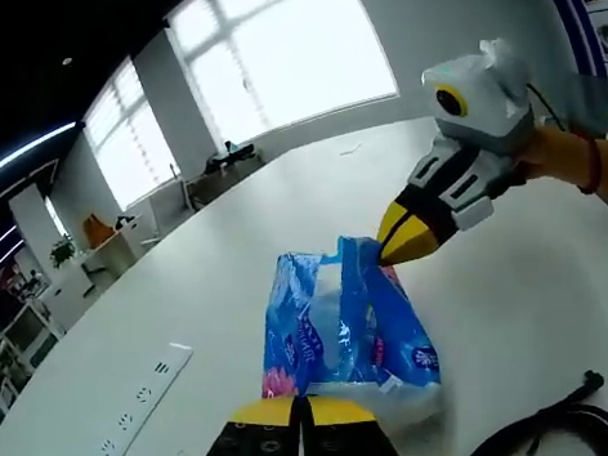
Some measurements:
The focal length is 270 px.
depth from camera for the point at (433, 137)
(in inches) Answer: 32 inches
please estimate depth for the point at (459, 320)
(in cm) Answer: 19 centimeters
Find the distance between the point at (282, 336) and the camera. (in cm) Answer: 13 centimeters
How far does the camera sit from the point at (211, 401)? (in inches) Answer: 8 inches
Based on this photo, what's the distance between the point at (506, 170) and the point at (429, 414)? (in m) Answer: 0.17 meters
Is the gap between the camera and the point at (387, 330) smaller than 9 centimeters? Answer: nope
